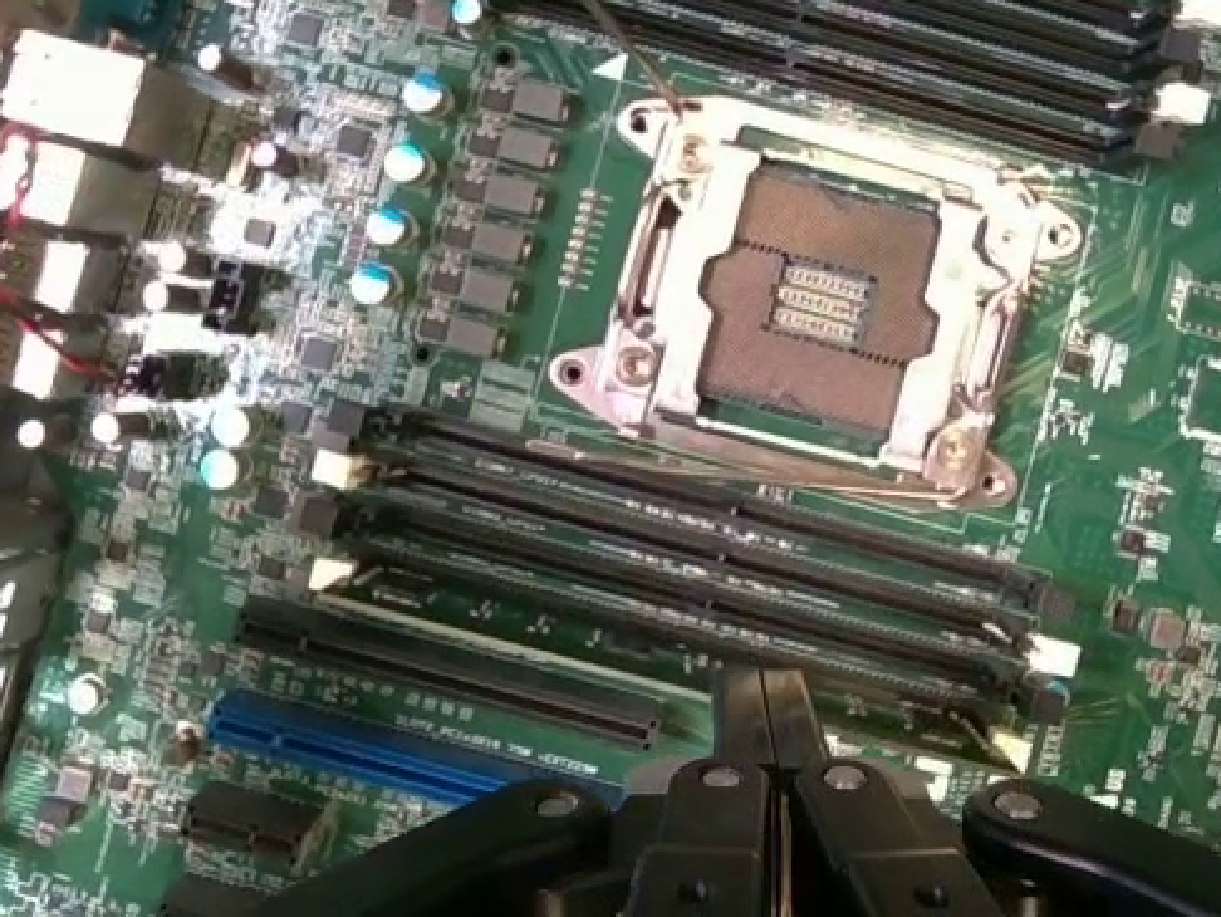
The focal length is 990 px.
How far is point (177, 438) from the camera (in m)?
0.214
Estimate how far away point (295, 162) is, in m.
0.214
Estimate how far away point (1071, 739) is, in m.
0.214
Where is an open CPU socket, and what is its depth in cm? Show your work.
Location: (810, 302)
Edge pixels: (628, 255), (1008, 353)
Apparent size = sqrt((1008 - 628)^2 + (353 - 255)^2) = 392 px
True size ≈ 8.4 cm
Distance = focal length * true size / apparent size = 990 * 8.4 / 392 = 21.2 cm
